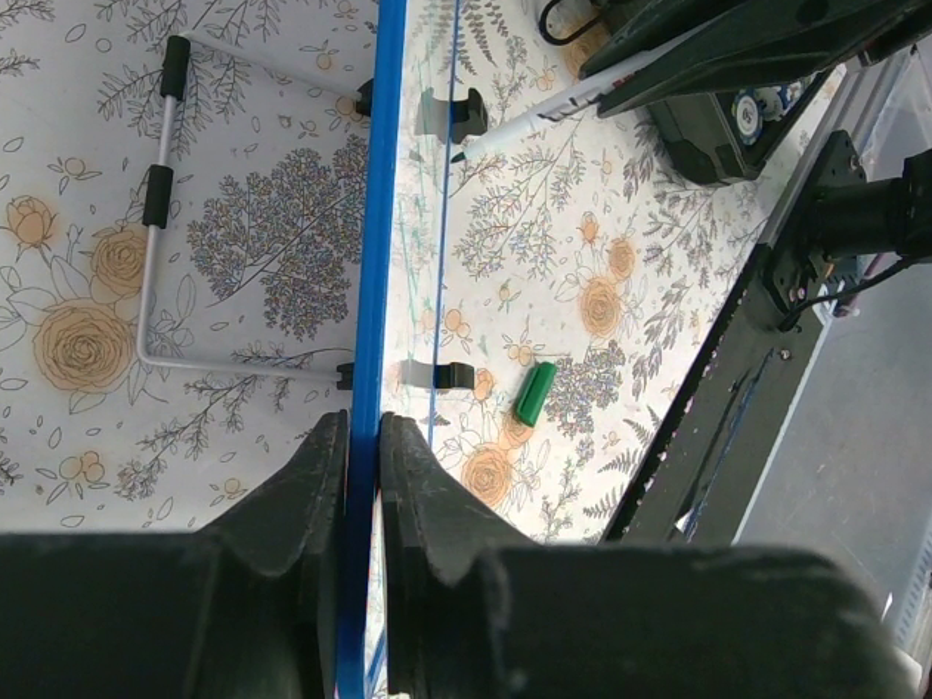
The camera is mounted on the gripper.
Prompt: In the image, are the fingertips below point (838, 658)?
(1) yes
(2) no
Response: (2) no

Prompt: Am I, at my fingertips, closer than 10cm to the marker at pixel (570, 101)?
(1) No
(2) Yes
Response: (1) No

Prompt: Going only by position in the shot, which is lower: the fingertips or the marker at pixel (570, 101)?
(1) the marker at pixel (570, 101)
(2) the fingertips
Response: (2) the fingertips

